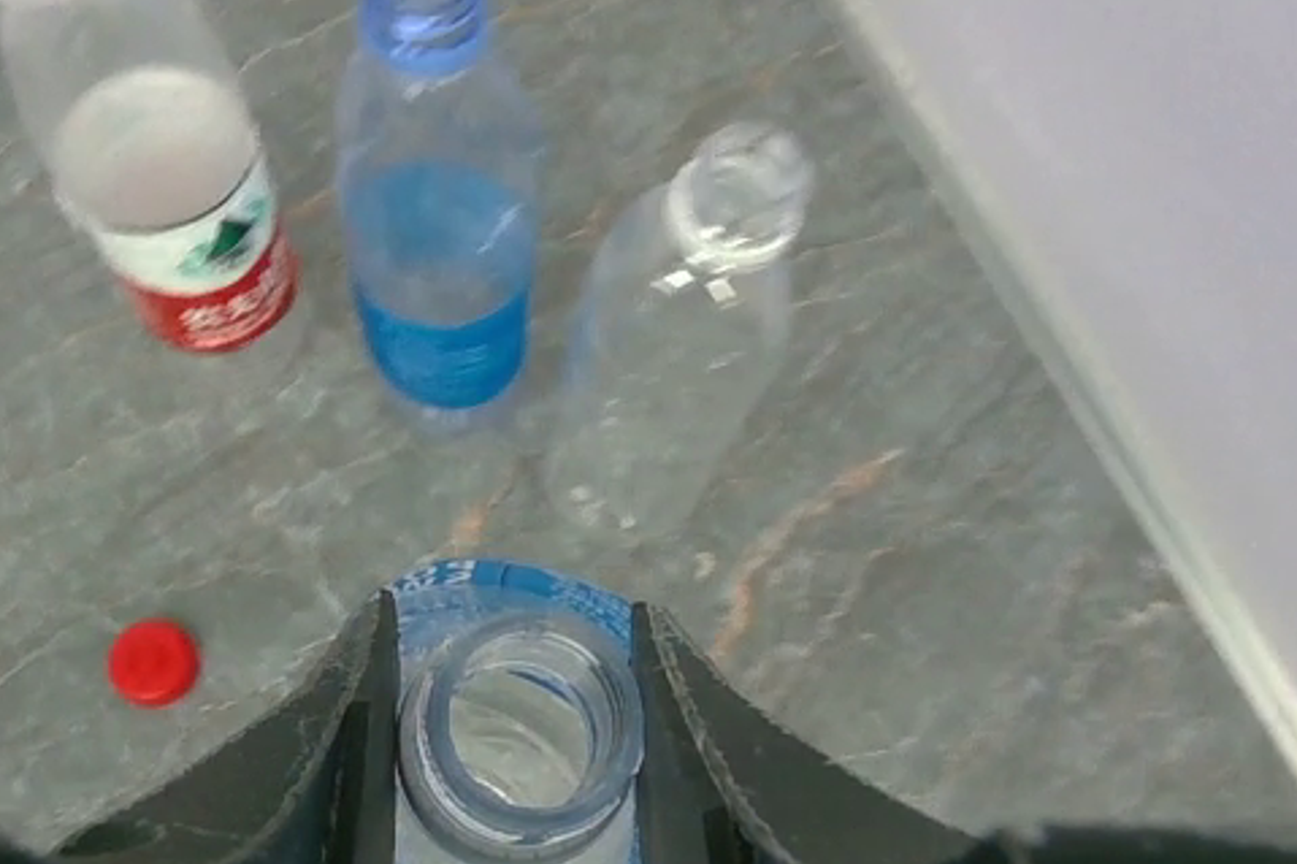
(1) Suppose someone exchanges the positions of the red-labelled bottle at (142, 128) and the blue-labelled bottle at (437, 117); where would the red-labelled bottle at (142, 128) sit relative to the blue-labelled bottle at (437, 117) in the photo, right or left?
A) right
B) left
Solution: A
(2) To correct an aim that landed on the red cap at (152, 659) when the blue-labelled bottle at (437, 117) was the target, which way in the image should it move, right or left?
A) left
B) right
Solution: B
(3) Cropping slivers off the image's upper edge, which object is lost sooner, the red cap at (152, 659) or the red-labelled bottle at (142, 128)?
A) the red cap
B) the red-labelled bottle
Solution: B
